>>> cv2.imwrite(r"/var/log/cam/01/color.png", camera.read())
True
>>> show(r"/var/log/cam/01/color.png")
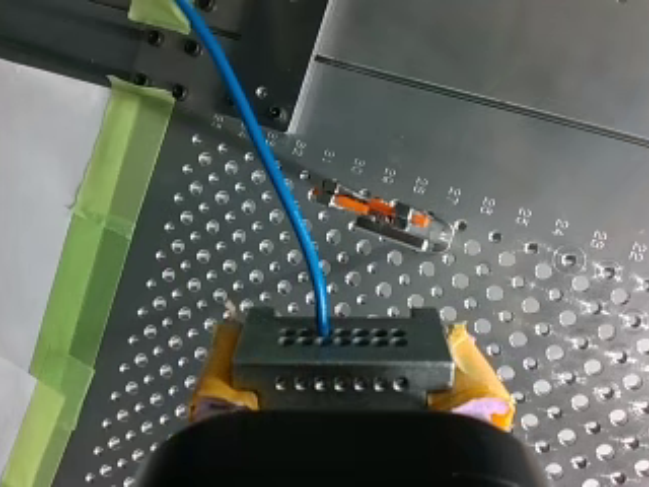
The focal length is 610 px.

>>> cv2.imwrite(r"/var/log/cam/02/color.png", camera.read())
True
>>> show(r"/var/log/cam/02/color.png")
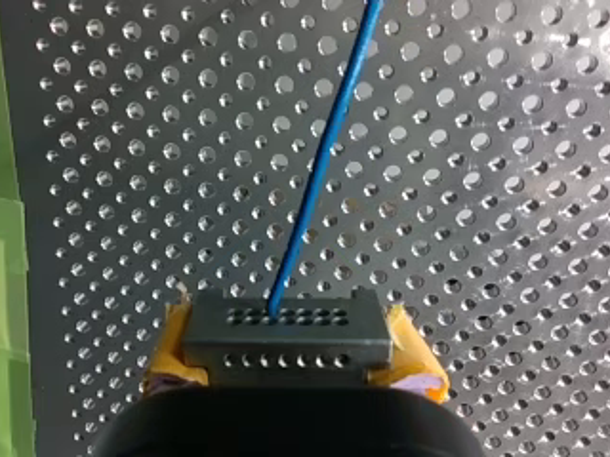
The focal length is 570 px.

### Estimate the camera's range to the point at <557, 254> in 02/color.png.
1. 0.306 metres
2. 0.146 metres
1. 0.306 metres

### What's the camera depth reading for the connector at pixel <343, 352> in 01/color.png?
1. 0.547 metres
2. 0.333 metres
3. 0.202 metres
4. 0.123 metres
4. 0.123 metres

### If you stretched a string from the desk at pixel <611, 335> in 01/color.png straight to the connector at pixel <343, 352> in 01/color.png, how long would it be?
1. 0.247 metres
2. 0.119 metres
1. 0.247 metres

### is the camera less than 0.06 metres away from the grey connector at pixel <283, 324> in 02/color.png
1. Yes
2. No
2. No

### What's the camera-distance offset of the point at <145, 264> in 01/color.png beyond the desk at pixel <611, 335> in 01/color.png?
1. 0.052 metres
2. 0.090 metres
2. 0.090 metres

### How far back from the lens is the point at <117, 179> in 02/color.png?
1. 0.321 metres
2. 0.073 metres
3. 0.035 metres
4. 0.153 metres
1. 0.321 metres

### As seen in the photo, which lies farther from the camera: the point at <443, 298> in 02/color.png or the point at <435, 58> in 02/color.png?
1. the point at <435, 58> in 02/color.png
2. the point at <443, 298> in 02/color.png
2. the point at <443, 298> in 02/color.png

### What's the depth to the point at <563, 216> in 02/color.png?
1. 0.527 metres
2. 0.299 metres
2. 0.299 metres

